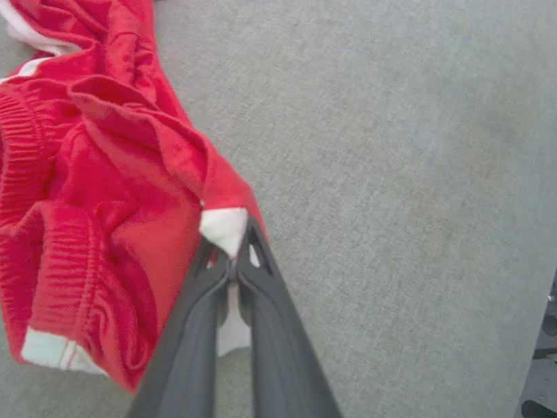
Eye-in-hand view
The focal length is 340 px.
Which is nearest the camera out of pixel column 391, row 214 and pixel column 176, row 160?
Answer: pixel column 176, row 160
Which is nearest the camera out of pixel column 427, row 414 and pixel column 381, row 50?
Answer: pixel column 427, row 414
Which is nearest the camera out of pixel column 338, row 7 and pixel column 35, row 346?
Answer: pixel column 35, row 346
Pixel column 381, row 50 is how far from pixel column 391, row 214?
Answer: about 12 centimeters
Estimate the distance between the camera and pixel column 525, row 320.
Answer: about 22 centimeters
For the log: distance between pixel column 427, row 414 and pixel column 35, row 346?
Answer: about 19 centimeters
In the actual world, pixel column 176, row 160 is how far from pixel column 525, row 320?
Answer: about 23 centimeters
